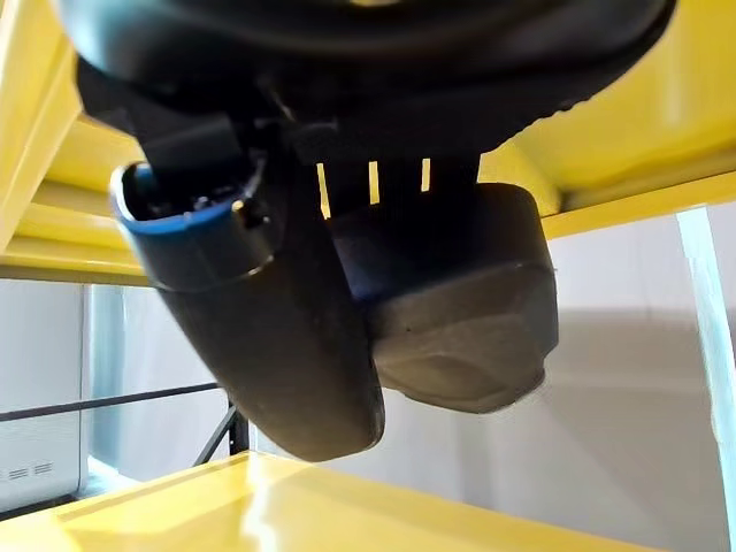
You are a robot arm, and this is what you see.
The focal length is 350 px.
Relative to the camera, point (506,201) sits at a depth of 9.6 centimetres.
Out of point (450,77) and point (449,362), the one further from the camera is point (449,362).
Checking point (612,30) against point (349,408), the one with less depth is point (612,30).
The range from the camera to point (334,140) is 6.3 centimetres.
The scene depth at point (339,282) is 6.7 centimetres.
Between point (450,77) and point (612,30), the distance is 2.3 centimetres.
